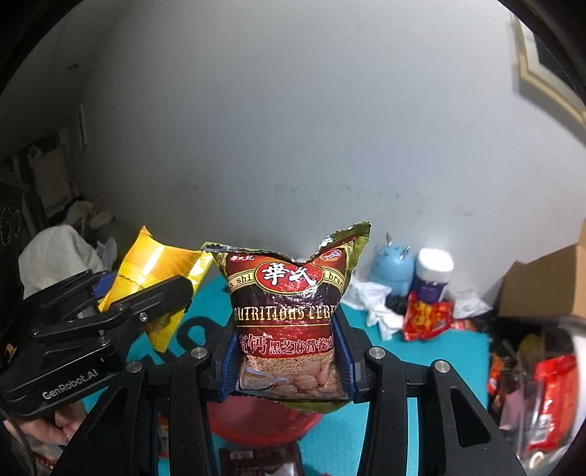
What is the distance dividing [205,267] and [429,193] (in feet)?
1.212

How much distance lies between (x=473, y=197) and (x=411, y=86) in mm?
214

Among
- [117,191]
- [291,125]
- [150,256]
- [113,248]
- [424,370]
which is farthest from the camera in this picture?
[117,191]

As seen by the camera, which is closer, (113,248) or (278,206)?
(278,206)

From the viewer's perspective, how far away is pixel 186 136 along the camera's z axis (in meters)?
0.551

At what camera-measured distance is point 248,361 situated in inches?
3.13

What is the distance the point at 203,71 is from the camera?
412 mm

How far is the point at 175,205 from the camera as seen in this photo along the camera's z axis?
734 mm

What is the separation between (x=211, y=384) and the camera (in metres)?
0.062

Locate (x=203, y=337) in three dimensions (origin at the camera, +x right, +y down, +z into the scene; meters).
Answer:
(-0.156, 0.160, 0.368)

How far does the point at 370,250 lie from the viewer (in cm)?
44.3

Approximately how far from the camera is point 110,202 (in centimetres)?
121.8

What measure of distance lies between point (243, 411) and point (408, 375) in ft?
0.893

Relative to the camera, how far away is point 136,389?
49 millimetres

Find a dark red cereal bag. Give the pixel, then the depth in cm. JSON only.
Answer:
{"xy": [287, 315], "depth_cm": 8.1}

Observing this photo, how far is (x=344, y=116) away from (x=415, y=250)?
0.926ft

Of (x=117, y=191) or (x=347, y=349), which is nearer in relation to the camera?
(x=347, y=349)

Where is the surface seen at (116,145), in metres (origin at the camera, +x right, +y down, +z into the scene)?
(-0.894, -0.542, 0.819)
